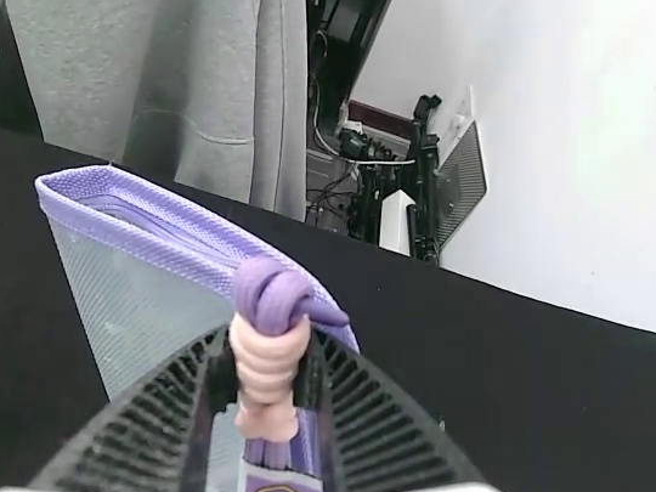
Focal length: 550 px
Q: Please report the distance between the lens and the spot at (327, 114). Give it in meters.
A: About 1.810 meters
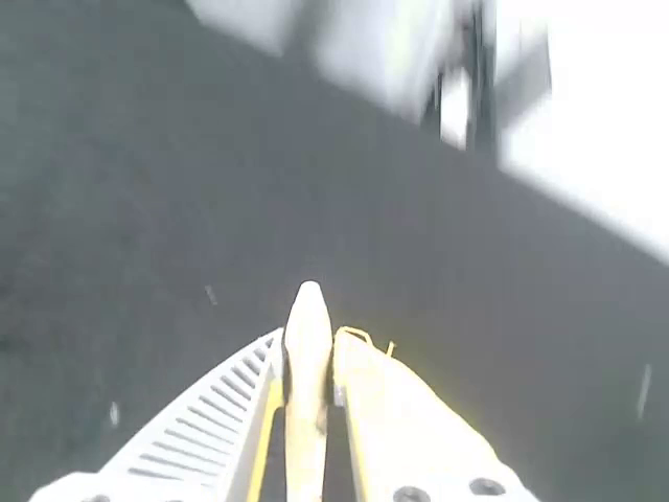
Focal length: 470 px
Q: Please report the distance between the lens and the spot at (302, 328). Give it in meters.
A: About 0.127 meters
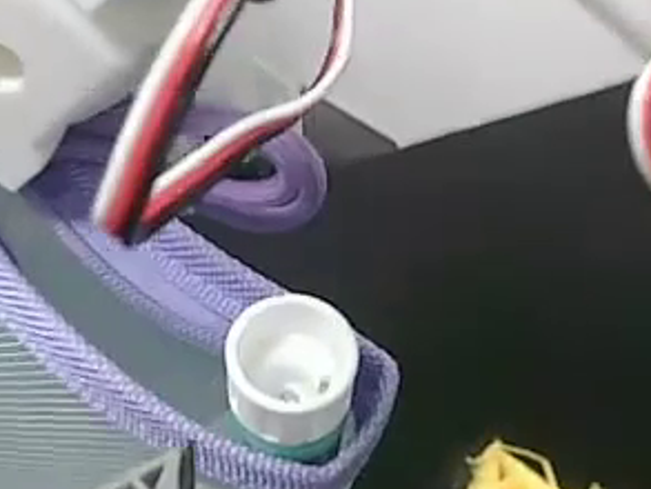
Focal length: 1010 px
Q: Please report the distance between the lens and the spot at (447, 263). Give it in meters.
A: About 0.529 meters
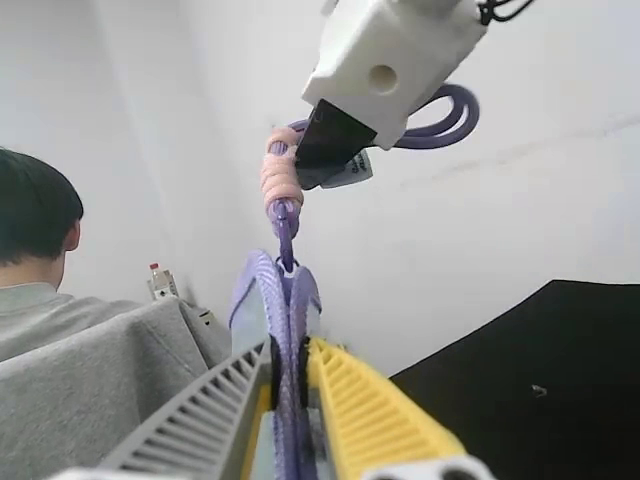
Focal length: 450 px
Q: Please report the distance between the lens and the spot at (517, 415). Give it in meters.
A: About 0.400 meters
